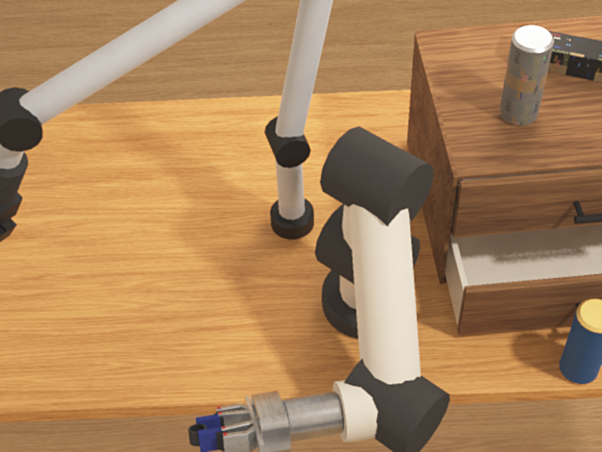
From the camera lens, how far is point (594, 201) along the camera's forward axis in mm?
1253

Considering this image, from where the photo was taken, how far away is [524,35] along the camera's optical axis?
1182 millimetres

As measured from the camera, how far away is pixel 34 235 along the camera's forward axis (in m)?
1.47

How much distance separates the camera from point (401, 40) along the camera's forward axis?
3.25m

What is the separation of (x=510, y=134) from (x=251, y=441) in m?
0.54

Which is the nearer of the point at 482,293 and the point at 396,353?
the point at 396,353

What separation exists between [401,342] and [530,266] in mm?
345

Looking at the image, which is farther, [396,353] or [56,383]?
[56,383]

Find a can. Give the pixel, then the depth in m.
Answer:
(526,74), 1.194 m

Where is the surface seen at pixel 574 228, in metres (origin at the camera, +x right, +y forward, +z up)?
(0.426, 1.434, -0.004)

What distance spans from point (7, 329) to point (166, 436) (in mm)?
996

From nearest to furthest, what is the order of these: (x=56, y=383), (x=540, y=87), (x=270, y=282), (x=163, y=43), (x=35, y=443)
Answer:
(x=163, y=43) → (x=540, y=87) → (x=56, y=383) → (x=270, y=282) → (x=35, y=443)

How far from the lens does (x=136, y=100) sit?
3093 millimetres

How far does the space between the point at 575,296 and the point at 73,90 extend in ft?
2.35

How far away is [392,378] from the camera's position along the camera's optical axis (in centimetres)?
113.7

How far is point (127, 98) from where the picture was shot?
3.10m

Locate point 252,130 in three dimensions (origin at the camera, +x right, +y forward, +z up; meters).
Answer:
(-0.085, 1.615, 0.167)

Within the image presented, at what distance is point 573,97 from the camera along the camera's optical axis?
1300 mm
